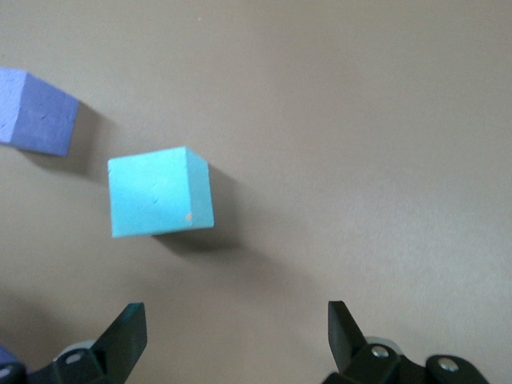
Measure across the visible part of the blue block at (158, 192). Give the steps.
True span ≈ 5.9 cm
Edge pixels: (154, 152), (163, 232)
Span in the image = sqrt((163 - 154)^2 + (232 - 152)^2) = 81 px
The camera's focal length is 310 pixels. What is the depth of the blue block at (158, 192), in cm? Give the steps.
Depth = focal length * true span / span in the image = 310 * 5.9 / 81 = 22.6 cm
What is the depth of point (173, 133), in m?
0.288
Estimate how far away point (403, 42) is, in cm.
27.2
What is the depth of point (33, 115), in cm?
25.4
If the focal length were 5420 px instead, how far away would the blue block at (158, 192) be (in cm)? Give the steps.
Depth = focal length * true span / span in the image = 5420 * 5.9 / 81 = 394.8 cm
